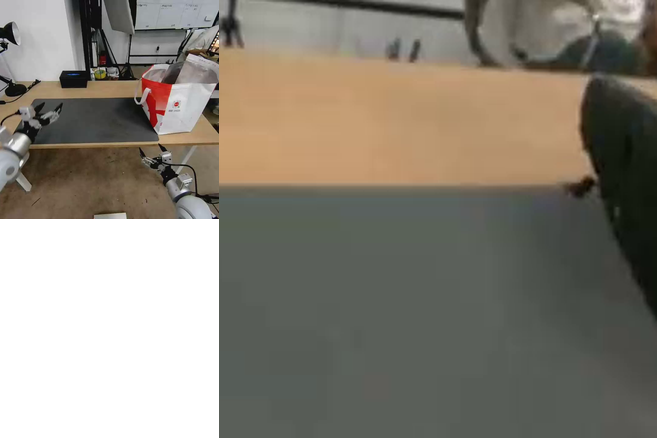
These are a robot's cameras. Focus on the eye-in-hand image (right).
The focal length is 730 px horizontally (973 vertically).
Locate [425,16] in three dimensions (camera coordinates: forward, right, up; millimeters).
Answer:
(3544, -61, 727)

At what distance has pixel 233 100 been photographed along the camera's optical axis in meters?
0.671

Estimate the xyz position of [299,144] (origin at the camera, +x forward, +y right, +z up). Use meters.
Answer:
(0.634, -0.120, 0.048)

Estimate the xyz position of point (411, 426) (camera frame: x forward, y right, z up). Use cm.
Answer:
(41.7, -1.6, -8.4)

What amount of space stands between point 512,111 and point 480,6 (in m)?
1.711

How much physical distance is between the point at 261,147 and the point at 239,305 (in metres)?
0.189

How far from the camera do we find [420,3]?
149.69 inches

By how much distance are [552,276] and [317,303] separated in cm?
19.4

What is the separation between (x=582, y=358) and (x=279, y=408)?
214 mm

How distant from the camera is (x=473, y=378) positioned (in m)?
0.467

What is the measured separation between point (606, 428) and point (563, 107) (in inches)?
19.28

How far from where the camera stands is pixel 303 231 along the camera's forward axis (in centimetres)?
52.5

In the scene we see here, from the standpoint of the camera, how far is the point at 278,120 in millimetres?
662

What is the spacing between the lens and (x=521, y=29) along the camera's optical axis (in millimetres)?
2380

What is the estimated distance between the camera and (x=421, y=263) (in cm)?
54.3

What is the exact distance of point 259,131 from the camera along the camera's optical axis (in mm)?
633

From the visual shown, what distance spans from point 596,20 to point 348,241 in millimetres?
1817

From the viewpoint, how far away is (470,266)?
0.559m
